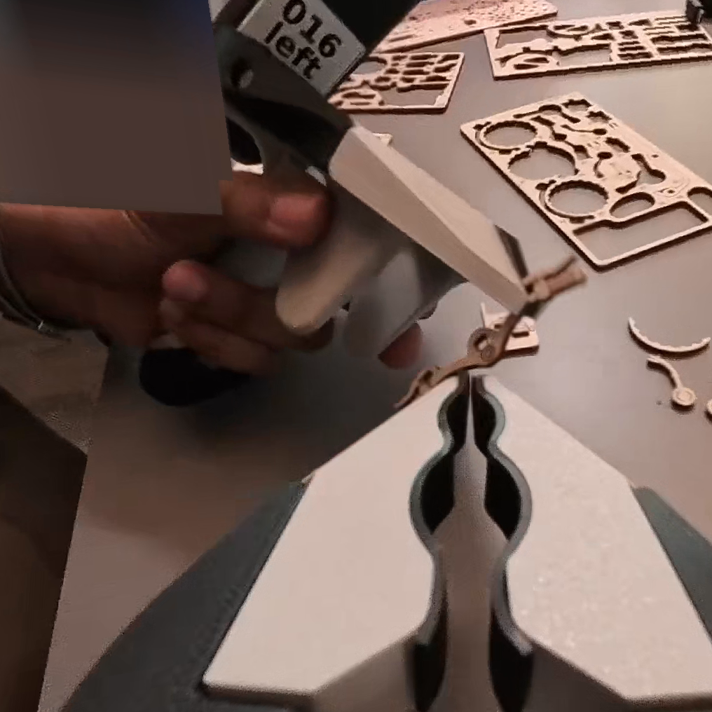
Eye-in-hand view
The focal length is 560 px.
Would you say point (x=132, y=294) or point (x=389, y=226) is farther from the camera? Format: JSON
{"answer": "point (x=132, y=294)"}

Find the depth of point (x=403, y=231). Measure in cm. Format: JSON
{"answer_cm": 15.5}

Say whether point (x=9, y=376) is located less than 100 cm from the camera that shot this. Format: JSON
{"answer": false}

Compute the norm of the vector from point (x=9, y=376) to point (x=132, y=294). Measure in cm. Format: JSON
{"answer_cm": 144.1}

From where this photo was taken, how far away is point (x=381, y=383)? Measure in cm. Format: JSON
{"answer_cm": 24.4}

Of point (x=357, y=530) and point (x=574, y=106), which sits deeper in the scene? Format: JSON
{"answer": "point (x=574, y=106)"}

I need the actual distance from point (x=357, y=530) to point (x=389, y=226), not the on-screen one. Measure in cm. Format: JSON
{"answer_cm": 9.5}

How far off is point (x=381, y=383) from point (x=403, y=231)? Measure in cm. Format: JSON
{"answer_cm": 9.9}

